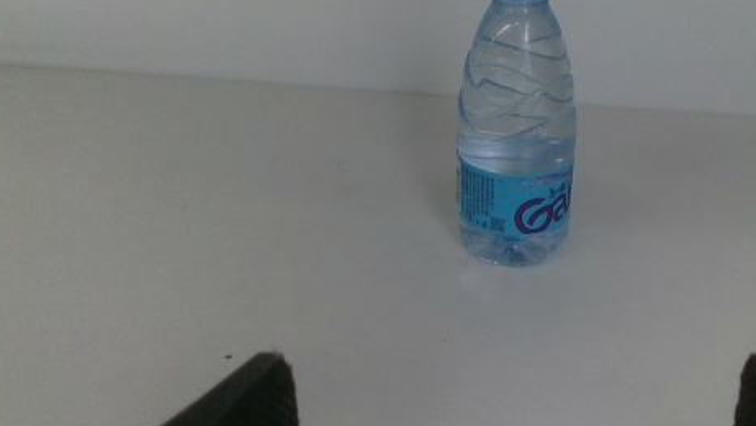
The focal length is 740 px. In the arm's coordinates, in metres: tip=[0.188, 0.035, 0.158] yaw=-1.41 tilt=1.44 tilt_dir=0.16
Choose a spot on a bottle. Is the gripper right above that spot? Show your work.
Bottle: pixel (516, 138)
Where the gripper would land: below the picture
Error right in the picture: about 0.010 m
Error up in the picture: about 0.264 m
Picture right, in the arm's axes = (cos(yaw), sin(yaw)) = (cos(-1.41), sin(-1.41)) = (0.160, -0.987)
Picture up, in the arm's axes = (-sin(yaw), cos(yaw)) = (0.987, 0.160)
Move = error right * picture right + error up * picture up = 0.010 * (0.160, -0.987) + 0.264 * (0.987, 0.160) = (0.262, 0.032) m
New position = tip + move = (0.188, 0.035) + (0.262, 0.032) = (0.450, 0.067) m
Distance to move = sqrt(0.262^2 + 0.032^2) = 0.264 m
Lined up (within 0.02 m)? 0.264 >= 0.02, so no
